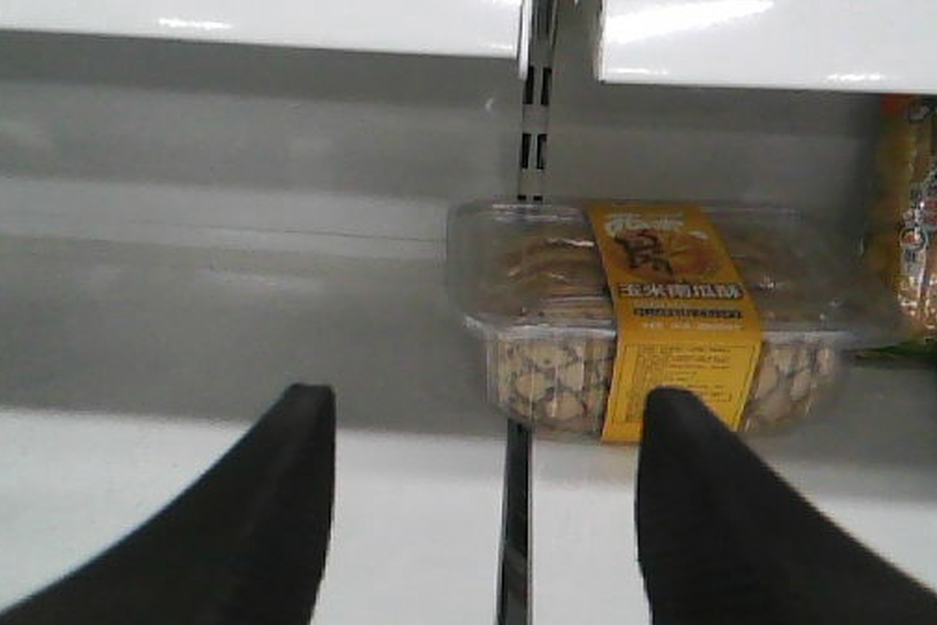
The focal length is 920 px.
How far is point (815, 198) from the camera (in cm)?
65.4
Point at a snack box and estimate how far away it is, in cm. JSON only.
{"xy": [527, 291], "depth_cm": 49.5}
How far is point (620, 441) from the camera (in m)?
0.510
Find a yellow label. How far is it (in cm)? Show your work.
Position in the image: (688, 326)
Opposite edges: (617, 322), (757, 313)
Size in the image = sqrt((757 - 617)^2 + (322 - 313)^2) = 140 px
Physical size ≈ 7.3 cm
Distance from the camera = focal length * physical size / size in the image = 920 * 7.3 / 140 = 48.0 cm
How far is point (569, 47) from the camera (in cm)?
62.0
